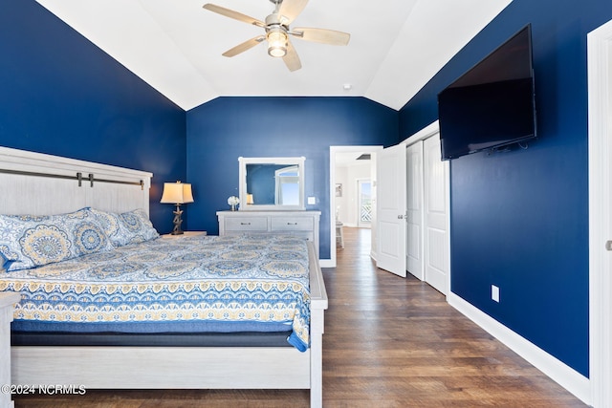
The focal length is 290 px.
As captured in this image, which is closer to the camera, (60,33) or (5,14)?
(5,14)

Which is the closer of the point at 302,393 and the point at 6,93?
the point at 302,393

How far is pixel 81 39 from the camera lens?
2693 millimetres

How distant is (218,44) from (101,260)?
2.60 meters

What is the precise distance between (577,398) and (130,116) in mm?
4495

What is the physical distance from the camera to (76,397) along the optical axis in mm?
1686

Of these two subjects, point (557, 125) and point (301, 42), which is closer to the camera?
point (557, 125)

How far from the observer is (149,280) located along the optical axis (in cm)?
161

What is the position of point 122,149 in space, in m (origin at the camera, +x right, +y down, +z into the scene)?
(-2.02, -0.60, 3.26)

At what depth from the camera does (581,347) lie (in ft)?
5.54

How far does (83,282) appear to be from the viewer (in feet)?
5.19

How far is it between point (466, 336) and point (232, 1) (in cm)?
350

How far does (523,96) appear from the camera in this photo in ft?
6.22

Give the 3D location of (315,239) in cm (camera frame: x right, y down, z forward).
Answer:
(14, 55, 454)

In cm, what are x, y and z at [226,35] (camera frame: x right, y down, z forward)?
(-85, -180, 315)

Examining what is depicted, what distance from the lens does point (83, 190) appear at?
104 inches

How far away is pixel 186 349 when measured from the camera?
158 cm

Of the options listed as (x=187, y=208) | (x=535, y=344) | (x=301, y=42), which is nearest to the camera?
(x=535, y=344)

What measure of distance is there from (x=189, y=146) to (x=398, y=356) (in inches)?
173

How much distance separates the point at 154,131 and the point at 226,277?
3095mm

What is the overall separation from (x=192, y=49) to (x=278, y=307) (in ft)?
10.5

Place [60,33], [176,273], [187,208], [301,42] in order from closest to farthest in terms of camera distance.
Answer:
1. [176,273]
2. [60,33]
3. [301,42]
4. [187,208]

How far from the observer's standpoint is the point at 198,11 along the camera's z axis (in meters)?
2.74
